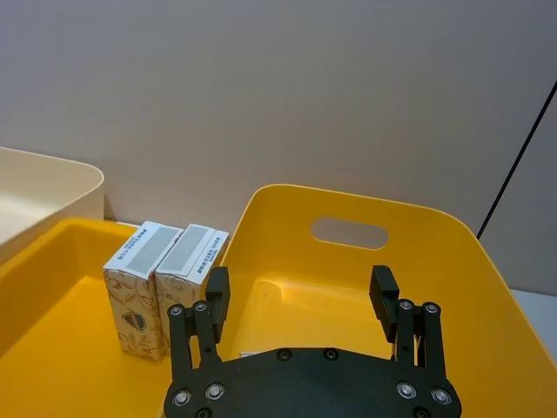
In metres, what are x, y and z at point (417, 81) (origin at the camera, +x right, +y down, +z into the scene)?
(0.128, -0.119, 0.317)

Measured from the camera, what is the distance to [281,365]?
11.2cm

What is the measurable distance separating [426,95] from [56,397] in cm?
40.4

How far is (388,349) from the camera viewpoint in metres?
0.328

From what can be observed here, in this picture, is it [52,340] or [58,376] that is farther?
[52,340]

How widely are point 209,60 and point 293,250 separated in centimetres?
21.1

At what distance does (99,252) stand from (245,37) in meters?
0.251

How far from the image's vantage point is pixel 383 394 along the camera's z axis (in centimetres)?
10.2

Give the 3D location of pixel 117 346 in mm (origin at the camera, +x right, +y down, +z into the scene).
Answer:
(-142, 120, 296)

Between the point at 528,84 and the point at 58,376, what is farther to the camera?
the point at 528,84

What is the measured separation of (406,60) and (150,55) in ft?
0.816

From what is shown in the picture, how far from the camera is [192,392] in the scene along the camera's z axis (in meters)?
0.105

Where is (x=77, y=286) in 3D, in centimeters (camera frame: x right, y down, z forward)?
(-20.6, 7.9, 34.3)

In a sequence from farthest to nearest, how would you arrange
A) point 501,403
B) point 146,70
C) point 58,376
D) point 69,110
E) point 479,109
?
point 69,110, point 146,70, point 479,109, point 58,376, point 501,403

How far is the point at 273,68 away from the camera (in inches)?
13.00

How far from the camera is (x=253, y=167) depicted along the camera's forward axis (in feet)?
1.279

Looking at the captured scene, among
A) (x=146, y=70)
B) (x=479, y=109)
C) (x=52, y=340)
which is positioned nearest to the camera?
(x=52, y=340)

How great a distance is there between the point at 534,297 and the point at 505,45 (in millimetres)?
306

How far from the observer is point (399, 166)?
36.3 centimetres

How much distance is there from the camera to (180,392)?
0.351 feet

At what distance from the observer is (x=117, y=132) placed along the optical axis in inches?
15.42

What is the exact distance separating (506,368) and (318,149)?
247mm
